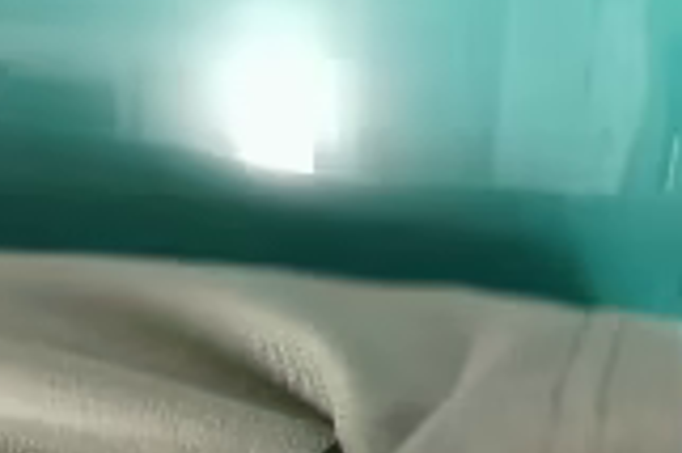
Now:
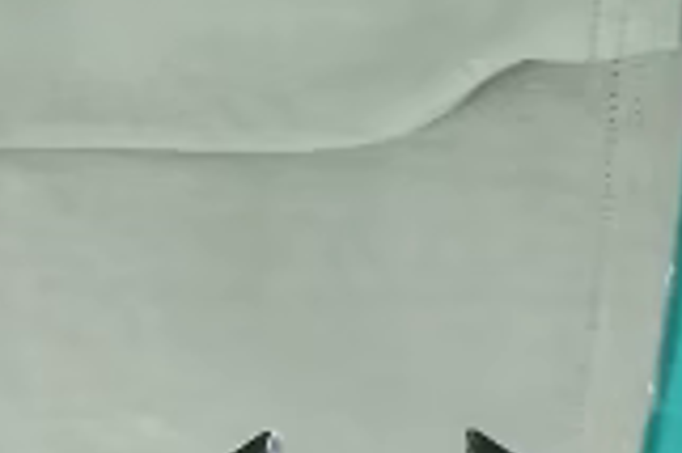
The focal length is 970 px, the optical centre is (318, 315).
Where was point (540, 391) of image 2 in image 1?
out of view
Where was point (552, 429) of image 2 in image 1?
out of view
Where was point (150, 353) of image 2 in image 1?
out of view
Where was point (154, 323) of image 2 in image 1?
out of view
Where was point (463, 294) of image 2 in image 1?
out of view
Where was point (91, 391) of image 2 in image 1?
out of view
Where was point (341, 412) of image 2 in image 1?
out of view
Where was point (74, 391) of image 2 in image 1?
out of view
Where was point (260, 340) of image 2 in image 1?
out of view
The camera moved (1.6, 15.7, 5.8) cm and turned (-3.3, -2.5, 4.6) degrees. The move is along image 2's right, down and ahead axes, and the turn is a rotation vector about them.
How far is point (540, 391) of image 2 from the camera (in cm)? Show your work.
In image 1: out of view, so can't triangulate
Estimated depth ≈ 30.1 cm
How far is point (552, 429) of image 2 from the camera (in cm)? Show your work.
In image 1: out of view, so can't triangulate
Estimated depth ≈ 30.4 cm
